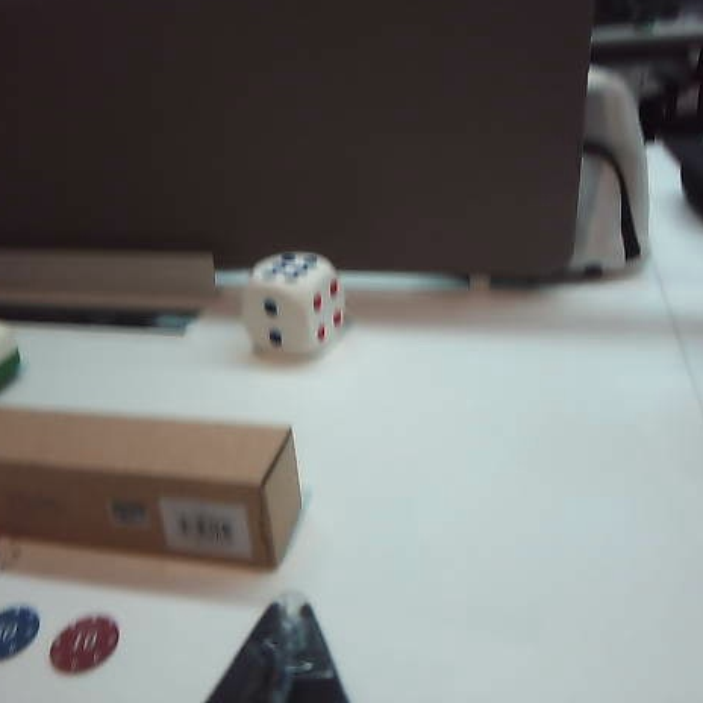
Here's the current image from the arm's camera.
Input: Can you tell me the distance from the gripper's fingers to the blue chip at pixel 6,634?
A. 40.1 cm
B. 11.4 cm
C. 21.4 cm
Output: A
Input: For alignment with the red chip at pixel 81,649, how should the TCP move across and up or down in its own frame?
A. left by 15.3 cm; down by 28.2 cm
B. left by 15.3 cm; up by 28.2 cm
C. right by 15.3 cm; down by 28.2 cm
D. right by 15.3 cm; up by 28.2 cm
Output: A
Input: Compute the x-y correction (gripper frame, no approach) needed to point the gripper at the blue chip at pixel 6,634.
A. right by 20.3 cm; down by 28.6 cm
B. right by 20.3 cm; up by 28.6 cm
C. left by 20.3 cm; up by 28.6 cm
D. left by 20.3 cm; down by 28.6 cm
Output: D
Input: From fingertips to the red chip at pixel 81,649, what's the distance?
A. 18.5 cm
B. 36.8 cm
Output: B
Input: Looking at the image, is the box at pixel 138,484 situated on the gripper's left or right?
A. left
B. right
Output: A
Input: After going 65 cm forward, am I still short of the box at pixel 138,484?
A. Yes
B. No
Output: B
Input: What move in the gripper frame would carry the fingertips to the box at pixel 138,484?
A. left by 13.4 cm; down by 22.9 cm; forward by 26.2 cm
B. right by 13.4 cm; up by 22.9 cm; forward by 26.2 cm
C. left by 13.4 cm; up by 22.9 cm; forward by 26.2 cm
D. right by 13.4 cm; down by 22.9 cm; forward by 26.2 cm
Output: A
